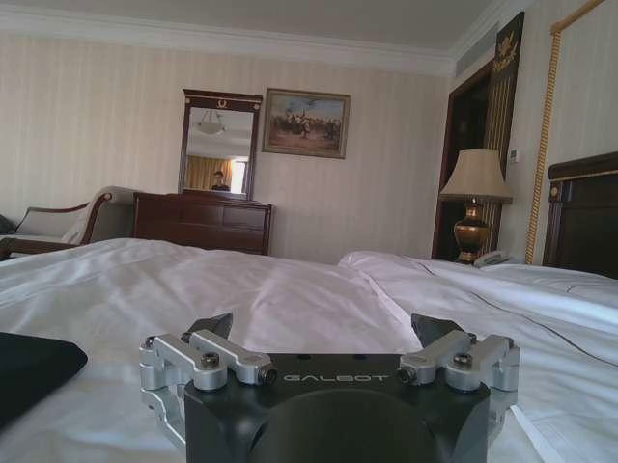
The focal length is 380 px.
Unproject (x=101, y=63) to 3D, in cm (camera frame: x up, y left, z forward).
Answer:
(164.1, 194.6, 359.4)

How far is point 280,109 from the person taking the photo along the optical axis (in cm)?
363.2

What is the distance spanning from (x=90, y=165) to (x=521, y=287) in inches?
152.64

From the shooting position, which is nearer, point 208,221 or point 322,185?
point 208,221

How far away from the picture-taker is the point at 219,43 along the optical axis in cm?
360.2

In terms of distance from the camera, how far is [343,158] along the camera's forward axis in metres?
3.67

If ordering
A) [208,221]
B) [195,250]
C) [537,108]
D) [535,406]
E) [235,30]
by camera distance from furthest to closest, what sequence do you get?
[235,30], [208,221], [537,108], [195,250], [535,406]

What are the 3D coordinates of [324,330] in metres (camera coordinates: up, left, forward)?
(-0.171, -0.035, 0.670)

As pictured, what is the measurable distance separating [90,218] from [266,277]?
2.41m

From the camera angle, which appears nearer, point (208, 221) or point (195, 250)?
point (195, 250)

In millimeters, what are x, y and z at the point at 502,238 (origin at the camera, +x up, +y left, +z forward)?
(-31, -1287, 2452)

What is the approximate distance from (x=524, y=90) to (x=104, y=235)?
128.05 inches

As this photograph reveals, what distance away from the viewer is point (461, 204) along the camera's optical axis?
3.53 meters

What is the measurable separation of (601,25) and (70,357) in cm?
241.4

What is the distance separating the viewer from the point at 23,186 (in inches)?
143.10

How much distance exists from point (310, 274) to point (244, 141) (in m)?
2.66

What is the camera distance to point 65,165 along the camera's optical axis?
3.63 meters

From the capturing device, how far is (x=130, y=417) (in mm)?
368

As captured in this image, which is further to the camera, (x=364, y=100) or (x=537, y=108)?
(x=364, y=100)

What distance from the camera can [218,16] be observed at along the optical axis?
3358 millimetres

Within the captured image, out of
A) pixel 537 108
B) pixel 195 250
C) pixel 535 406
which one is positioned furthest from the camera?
pixel 537 108

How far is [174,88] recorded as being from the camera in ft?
11.87

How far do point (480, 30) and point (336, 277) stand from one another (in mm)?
2851
